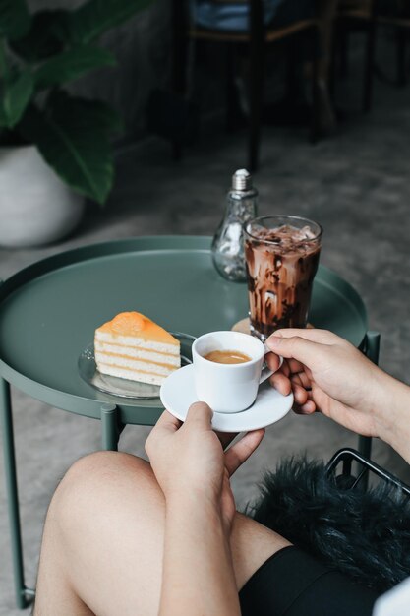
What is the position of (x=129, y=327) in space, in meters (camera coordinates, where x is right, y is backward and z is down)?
(-0.10, -1.06, 0.03)

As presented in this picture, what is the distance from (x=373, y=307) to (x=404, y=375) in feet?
1.26

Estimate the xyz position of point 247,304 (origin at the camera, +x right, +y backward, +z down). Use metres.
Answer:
(0.07, -1.29, -0.01)

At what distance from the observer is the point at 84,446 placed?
176 cm

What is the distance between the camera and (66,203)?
8.86 ft

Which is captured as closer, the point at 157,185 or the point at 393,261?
the point at 393,261

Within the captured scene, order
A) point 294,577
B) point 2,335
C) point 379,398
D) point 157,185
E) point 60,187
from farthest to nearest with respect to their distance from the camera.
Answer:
point 157,185 > point 60,187 > point 2,335 > point 379,398 > point 294,577

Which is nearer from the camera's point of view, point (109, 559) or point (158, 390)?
point (109, 559)

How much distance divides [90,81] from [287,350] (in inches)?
109

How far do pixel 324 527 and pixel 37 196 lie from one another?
1.98 metres

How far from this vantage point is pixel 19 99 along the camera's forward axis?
2.33 m

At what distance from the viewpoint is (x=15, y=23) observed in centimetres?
246

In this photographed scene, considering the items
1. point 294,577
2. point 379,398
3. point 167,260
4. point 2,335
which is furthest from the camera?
point 167,260

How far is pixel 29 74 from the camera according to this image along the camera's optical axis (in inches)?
93.7

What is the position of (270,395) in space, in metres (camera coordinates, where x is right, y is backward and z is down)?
(0.08, -0.95, 0.11)

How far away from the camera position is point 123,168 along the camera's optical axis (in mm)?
3598

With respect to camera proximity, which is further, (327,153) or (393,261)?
(327,153)

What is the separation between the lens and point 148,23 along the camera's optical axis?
3.67m

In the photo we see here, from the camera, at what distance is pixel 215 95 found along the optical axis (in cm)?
426

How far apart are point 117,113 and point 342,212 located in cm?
101

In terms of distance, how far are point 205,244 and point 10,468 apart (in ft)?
1.78

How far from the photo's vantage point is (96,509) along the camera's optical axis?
827 millimetres

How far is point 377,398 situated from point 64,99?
6.47 ft
